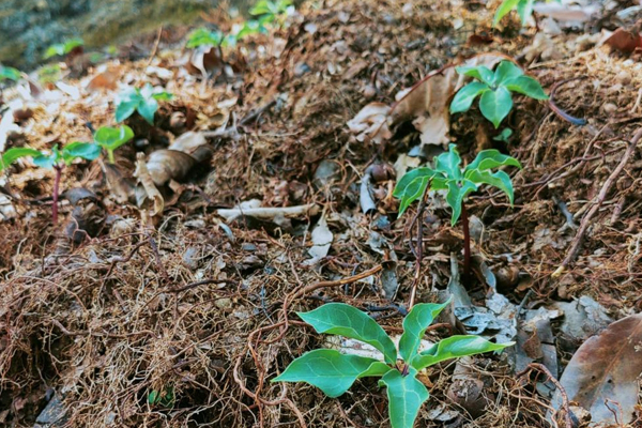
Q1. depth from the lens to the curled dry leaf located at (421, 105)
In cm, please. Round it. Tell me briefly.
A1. The depth is 43 centimetres.

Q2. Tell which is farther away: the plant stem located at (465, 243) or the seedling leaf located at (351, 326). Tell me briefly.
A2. The plant stem sits farther back.

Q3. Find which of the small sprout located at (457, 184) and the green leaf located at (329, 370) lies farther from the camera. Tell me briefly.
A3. The small sprout is more distant.

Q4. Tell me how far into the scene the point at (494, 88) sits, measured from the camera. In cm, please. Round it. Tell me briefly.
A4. 38 centimetres.

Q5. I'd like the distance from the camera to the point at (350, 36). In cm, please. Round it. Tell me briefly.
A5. Somewhere near 50 centimetres.

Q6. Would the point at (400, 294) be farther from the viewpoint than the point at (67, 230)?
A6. No.

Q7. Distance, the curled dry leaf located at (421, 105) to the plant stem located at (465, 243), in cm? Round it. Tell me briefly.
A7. That's roughly 12 centimetres.

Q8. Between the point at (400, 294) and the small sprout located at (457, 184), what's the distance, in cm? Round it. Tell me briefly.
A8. It's about 6 centimetres.

